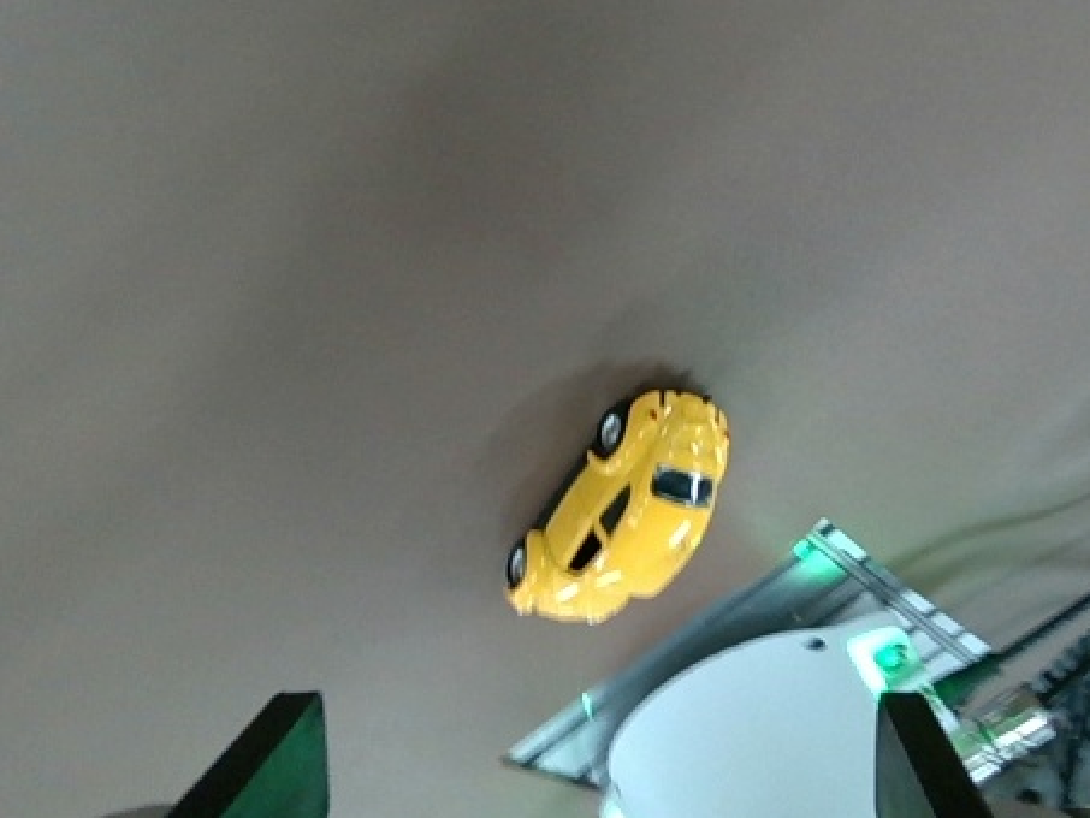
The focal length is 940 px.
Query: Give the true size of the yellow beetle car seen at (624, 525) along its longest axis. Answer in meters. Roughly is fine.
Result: 0.10 meters end to end.
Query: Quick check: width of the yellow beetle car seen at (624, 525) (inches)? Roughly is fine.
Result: 2 inches wide.
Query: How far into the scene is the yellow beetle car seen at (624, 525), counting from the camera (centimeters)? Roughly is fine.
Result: Somewhere near 31 centimeters.
